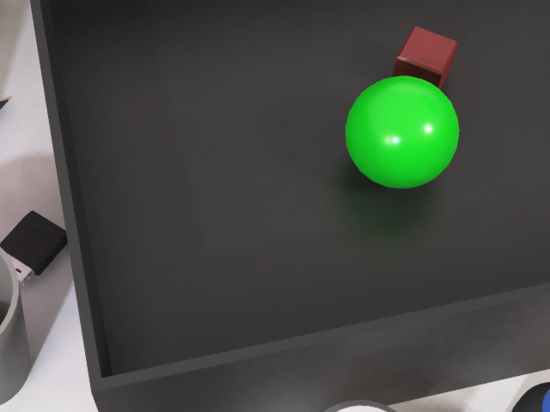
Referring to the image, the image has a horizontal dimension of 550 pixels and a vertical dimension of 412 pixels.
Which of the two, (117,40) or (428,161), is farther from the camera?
(117,40)

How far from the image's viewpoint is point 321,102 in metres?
0.66

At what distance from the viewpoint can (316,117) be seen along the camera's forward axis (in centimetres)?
64.9

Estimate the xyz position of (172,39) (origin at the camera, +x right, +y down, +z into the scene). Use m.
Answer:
(-0.074, -0.120, 0.679)

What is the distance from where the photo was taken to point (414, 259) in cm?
59.5

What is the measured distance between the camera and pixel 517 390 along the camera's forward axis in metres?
0.56

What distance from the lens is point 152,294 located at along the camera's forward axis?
1.885ft

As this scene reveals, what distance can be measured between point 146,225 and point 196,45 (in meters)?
0.15

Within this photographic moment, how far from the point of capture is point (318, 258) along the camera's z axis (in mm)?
592

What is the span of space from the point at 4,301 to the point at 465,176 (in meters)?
0.30

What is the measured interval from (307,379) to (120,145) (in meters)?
0.23

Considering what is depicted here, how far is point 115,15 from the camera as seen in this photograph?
0.69m

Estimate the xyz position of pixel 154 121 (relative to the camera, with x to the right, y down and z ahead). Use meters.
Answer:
(-0.082, -0.058, 0.642)

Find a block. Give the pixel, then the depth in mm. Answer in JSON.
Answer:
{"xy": [425, 57], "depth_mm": 638}

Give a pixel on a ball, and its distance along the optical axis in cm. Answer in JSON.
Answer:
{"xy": [402, 132], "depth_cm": 56.6}

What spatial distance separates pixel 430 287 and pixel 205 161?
168 millimetres

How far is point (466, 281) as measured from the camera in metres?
0.59

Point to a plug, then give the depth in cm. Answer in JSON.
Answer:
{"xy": [33, 245], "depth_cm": 58.2}
